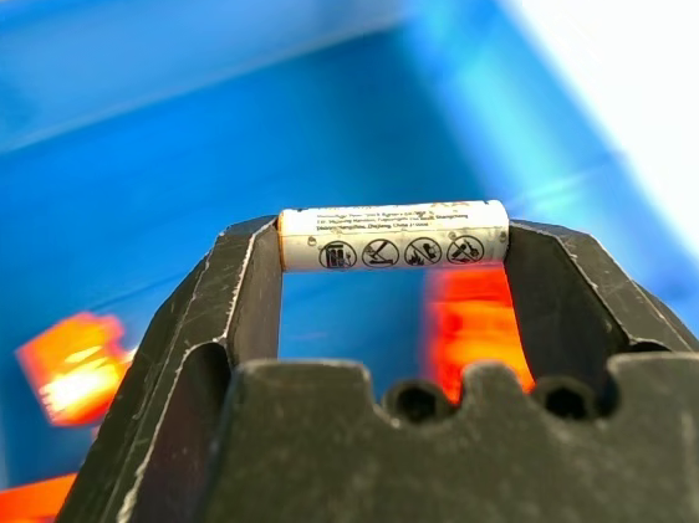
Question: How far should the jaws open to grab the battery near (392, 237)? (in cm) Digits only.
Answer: 1.3

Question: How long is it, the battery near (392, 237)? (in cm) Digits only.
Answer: 4.6

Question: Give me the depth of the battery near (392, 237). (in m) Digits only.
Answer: 0.100

